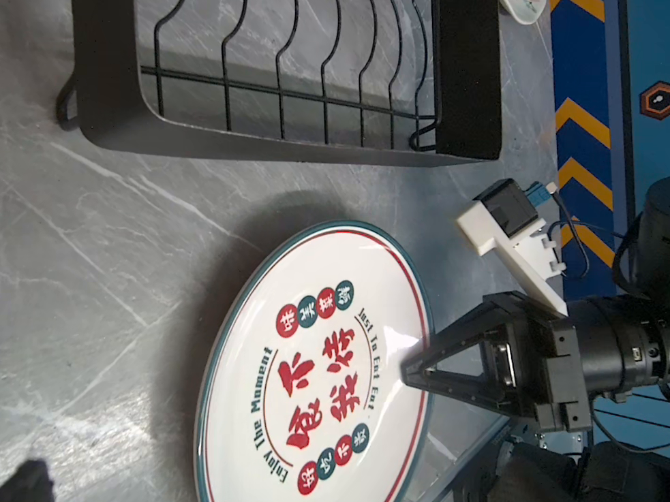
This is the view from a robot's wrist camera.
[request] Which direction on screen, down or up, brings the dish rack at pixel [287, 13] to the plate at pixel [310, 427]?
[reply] down
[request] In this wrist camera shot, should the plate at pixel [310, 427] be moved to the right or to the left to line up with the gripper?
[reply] left
